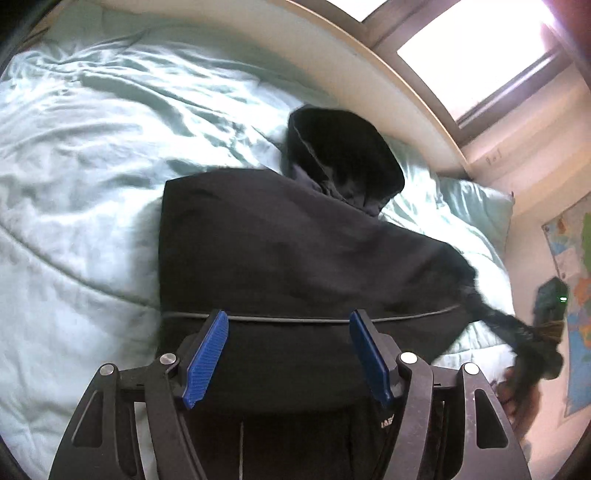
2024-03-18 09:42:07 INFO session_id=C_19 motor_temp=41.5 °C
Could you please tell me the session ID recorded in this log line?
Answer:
The session ID recorded in the log line is C_19.
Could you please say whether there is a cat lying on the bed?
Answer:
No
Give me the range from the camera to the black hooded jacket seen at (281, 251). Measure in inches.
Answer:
7.5 inches or so.
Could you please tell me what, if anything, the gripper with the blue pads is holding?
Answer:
Nothing clearly held
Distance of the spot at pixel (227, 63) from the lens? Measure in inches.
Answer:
I'd say 15.1 inches.
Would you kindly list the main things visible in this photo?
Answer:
Black hooded garment, bed with pale bedding, pillow, headboard, window, map-like poster, hand, gripper jaws
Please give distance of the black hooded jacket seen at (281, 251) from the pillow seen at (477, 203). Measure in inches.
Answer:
Best guess: 35.7 inches.
